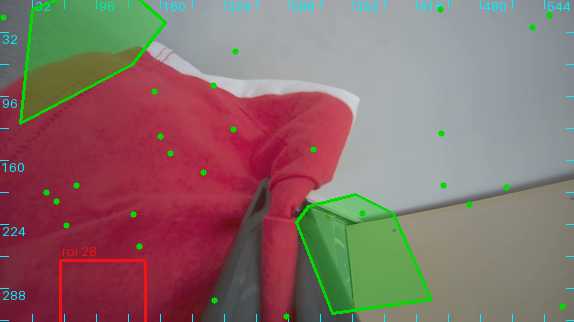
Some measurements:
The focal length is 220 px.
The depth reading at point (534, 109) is 33.3 centimeters.
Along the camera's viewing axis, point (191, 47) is 31.6 centimeters out.
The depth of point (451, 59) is 30.8 centimeters.
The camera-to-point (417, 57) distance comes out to 31.4 centimeters.
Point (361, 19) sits 27.7 centimeters from the camera.
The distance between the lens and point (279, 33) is 29.8 centimeters.
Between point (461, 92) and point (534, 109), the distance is 12.2 centimeters.
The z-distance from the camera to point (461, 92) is 34.3 centimeters.
